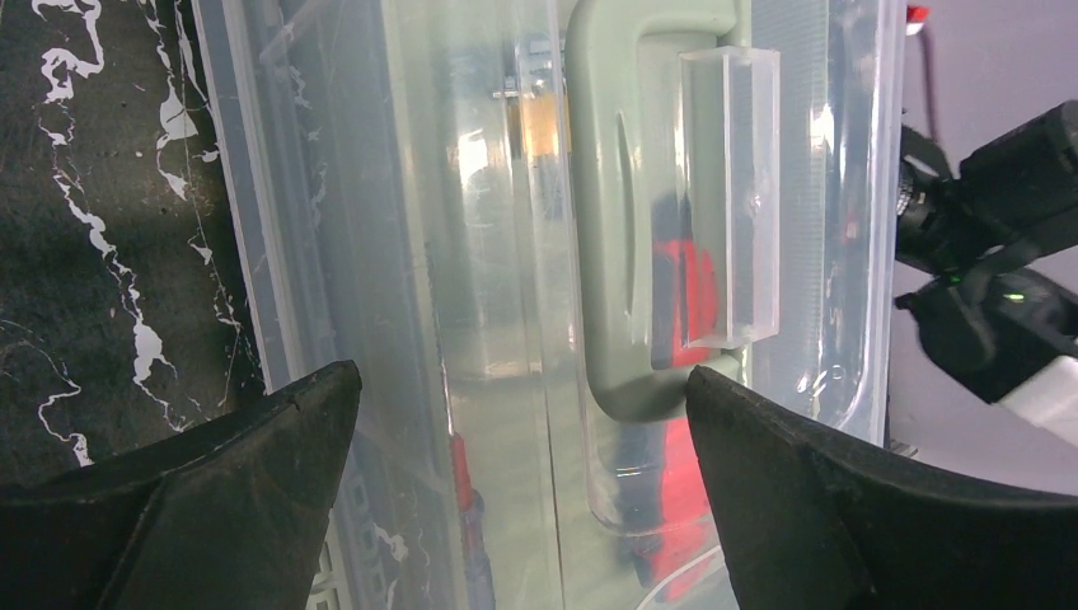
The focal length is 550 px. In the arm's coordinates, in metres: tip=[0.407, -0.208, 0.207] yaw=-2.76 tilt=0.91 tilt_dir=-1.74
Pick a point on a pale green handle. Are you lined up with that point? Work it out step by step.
Pale green handle: at (638, 393)
Spot straight below the gripper: (333, 302)
Offset right in the image ≈ 0.023 m
Offset up in the image ≈ -0.004 m
Image right, in the arm's axes = (cos(yaw), sin(yaw)) = (cos(-2.76), sin(-2.76)) = (-0.928, -0.372)
Image up, in the arm's axes = (-sin(yaw), cos(yaw)) = (0.372, -0.928)
Move = offset right · image right + offset up · image up = 0.023 · (-0.928, -0.372) + (-0.004) · (0.372, -0.928) = (-0.023, -0.005) m
Goal = tip + move = (0.407, -0.208) + (-0.023, -0.005) = (0.384, -0.213) m
Length of the move = √((-0.023)² + (-0.005)²) = 0.024 m
Lined up (within 0.02 m)? 0.024 ≥ 0.02, so no
